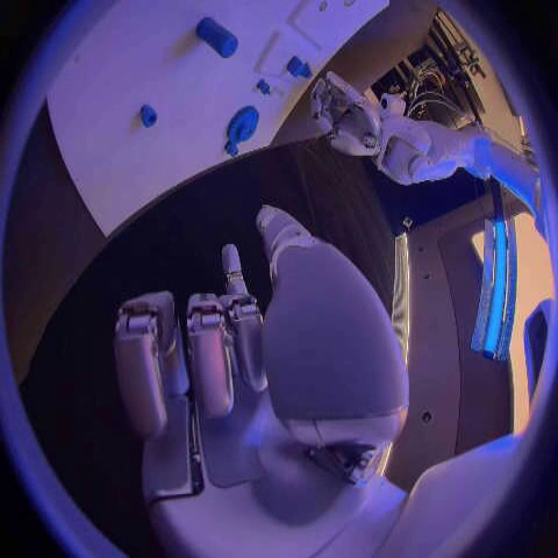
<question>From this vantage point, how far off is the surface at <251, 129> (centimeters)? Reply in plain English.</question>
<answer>The surface at <251, 129> has a depth from the camera of 22 centimeters.</answer>
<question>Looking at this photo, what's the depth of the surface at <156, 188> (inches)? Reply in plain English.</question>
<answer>Seen from the camera, the surface at <156, 188> lies at a depth of 7 inches.</answer>
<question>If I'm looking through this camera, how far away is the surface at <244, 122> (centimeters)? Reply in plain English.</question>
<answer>The surface at <244, 122> has a depth from the camera of 20 centimeters.</answer>
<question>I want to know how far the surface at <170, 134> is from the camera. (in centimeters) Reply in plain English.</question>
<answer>From where the picture was taken, the surface at <170, 134> is about 12 centimeters away.</answer>
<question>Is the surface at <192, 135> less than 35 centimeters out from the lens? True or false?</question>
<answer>true</answer>
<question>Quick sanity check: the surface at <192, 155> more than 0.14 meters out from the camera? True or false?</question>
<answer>true</answer>
